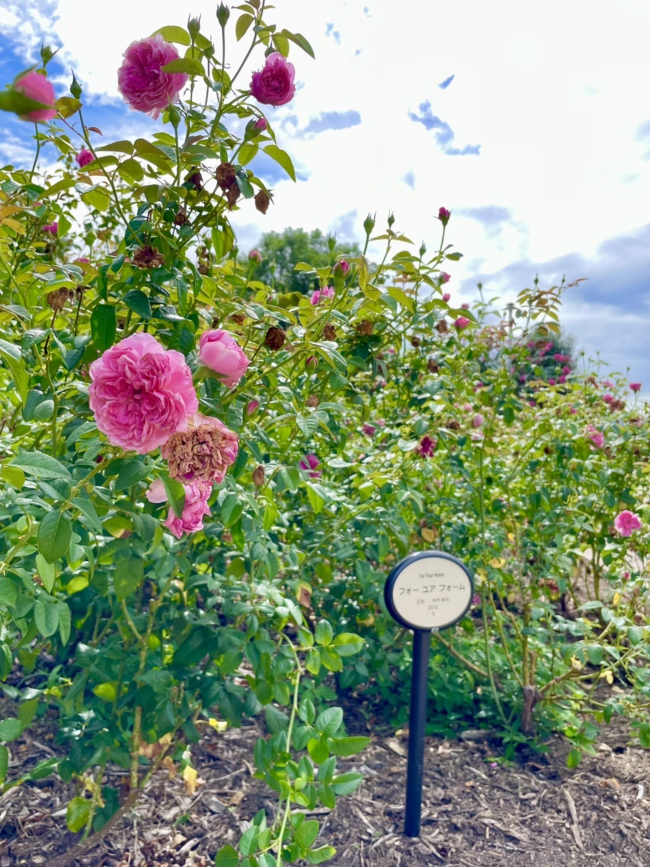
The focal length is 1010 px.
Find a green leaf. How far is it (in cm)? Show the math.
Position in the image: (41, 466)
Endpoints: (14, 458), (71, 476)
Size in the image = √((71 - 14)² + (476 - 458)²) = 60 px
Actual size ≈ 5.4 cm
Distance from the camera = focal length · actual size / size in the image = 1010 · 5.4 / 60 = 90.9 cm
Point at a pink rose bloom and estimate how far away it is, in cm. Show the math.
Position in the image: (141, 393)
Endpoints: (138, 334), (145, 453)
Size in the image = √((145 - 138)² + (453 - 334)²) = 119 px
Actual size ≈ 10.3 cm
Distance from the camera = focal length · actual size / size in the image = 1010 · 10.3 / 119 = 87.4 cm
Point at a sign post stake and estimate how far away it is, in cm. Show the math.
Position in the image: (423, 613)
Endpoints: (410, 834), (430, 551)
Size in the image = √((430 - 410)² + (834 - 551)²) = 284 px
Actual size ≈ 37.7 cm
Distance from the camera = focal length · actual size / size in the image = 1010 · 37.7 / 284 = 134.1 cm
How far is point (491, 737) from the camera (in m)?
1.58
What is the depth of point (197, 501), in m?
0.95
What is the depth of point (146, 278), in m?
1.02
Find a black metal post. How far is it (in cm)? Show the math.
Position in the image: (416, 734)
Endpoints: (410, 836), (421, 631)
Size in the image = √((421 - 410)² + (836 - 631)²) = 205 px
Actual size ≈ 27.4 cm
Distance from the camera = focal length · actual size / size in the image = 1010 · 27.4 / 205 = 135.0 cm
